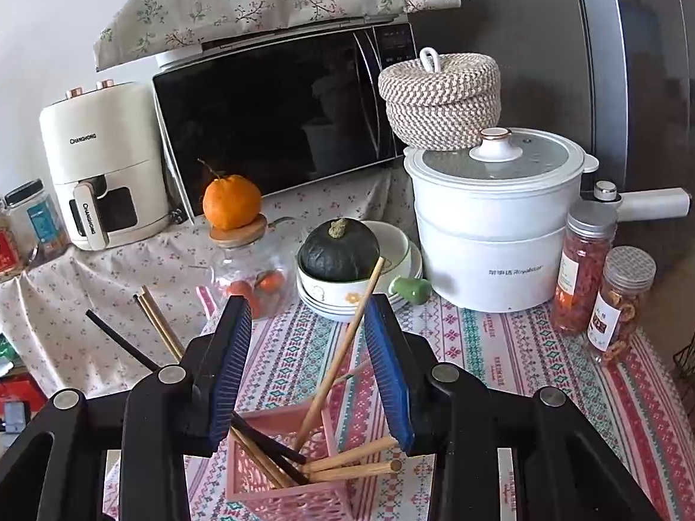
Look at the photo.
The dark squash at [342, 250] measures 10 centimetres across.
